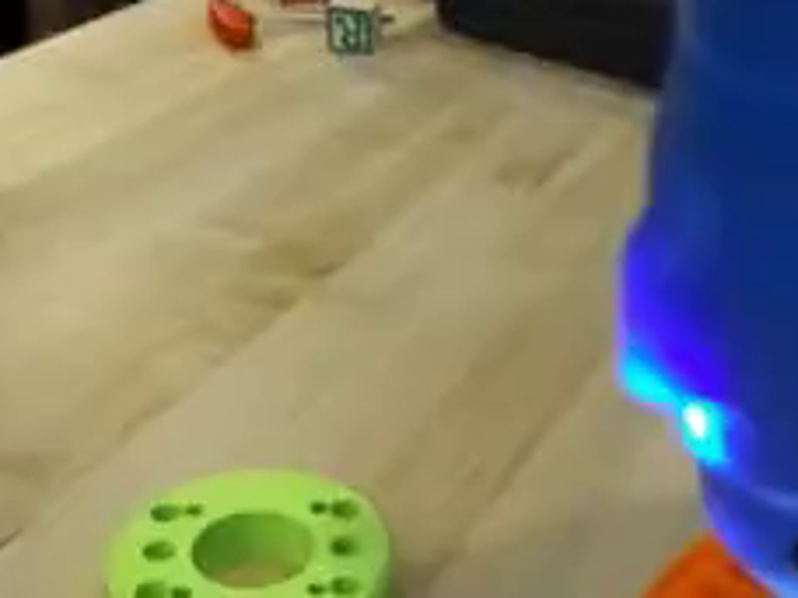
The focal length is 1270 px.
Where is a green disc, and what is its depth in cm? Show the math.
Pixel: (250, 554)
Edges: (110, 582), (386, 582)
Apparent size = 386 - 110 = 276 px
Actual size ~ 8.3 cm
Depth = focal length * actual size / apparent size = 1270 * 8.3 / 276 = 38.2 cm
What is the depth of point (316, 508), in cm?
42.2
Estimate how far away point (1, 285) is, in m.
0.563
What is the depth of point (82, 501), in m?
0.444
